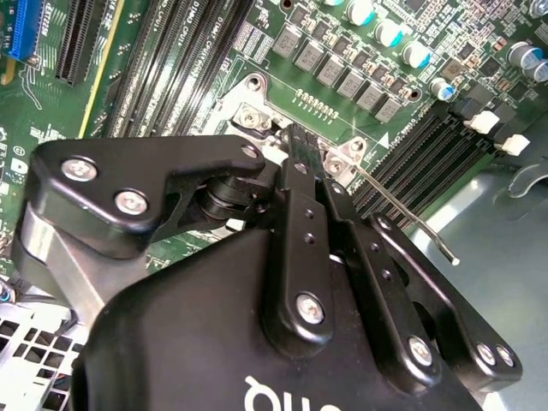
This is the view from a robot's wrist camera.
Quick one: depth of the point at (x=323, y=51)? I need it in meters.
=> Roughly 0.134 meters from the viewpoint.
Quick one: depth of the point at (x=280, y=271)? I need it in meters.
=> Roughly 0.075 meters from the viewpoint.
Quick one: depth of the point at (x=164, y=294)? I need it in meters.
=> Roughly 0.063 meters from the viewpoint.
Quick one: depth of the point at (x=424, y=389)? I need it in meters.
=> Roughly 0.069 meters from the viewpoint.
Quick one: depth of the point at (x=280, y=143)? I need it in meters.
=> Roughly 0.148 meters from the viewpoint.
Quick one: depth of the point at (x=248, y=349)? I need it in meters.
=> Roughly 0.063 meters from the viewpoint.
